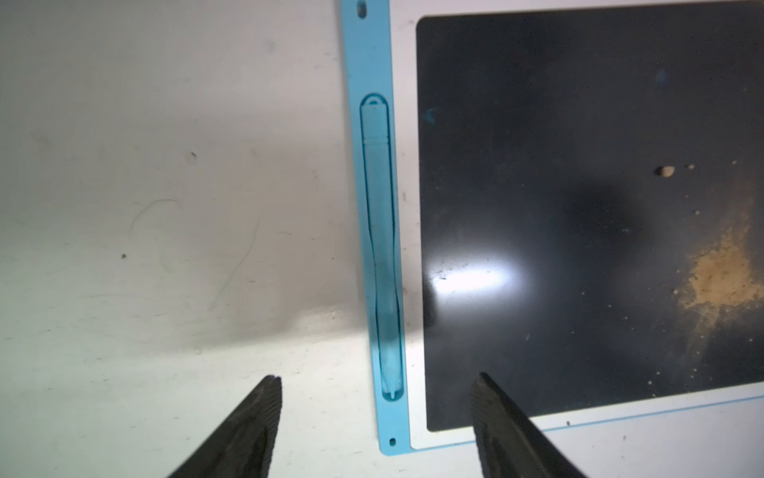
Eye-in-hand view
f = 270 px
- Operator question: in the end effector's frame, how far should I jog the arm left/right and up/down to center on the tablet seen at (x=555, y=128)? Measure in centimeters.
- right by 7.0 cm / up by 7.6 cm
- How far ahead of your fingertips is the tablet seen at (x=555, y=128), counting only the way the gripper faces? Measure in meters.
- 0.049 m
